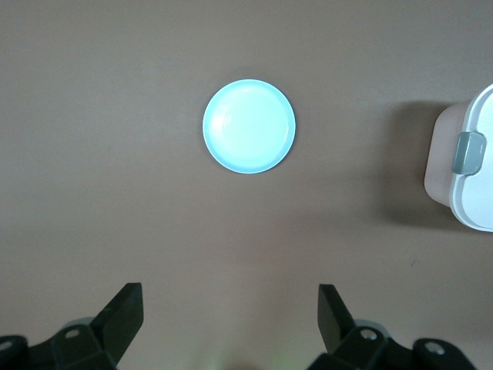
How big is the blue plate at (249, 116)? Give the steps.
True span: about 18.6 cm
Opposite edges: (244, 173), (253, 79)
Span in pixels = sqrt((253 - 244)^2 + (173 - 79)^2) = 94 px
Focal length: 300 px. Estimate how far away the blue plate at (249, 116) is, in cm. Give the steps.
Depth = focal length * true span / span in pixels = 300 * 18.6 / 94 = 59.4 cm
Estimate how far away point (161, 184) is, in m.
0.64
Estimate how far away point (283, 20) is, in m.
0.58
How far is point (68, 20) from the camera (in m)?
0.60
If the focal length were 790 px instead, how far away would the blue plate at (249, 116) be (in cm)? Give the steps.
Depth = focal length * true span / span in pixels = 790 * 18.6 / 94 = 156.3 cm
